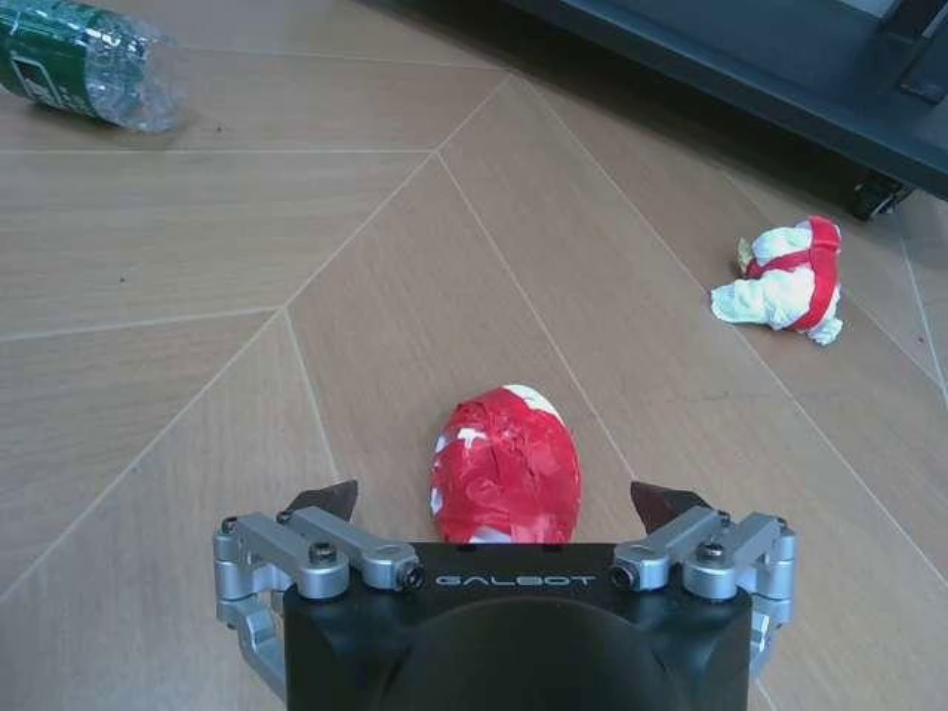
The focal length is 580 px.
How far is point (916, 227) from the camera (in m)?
0.571
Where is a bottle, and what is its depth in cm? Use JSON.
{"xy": [71, 59], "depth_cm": 32.5}
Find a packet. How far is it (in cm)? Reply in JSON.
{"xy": [782, 279], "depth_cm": 38.4}
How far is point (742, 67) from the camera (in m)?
0.506
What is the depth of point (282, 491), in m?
0.246
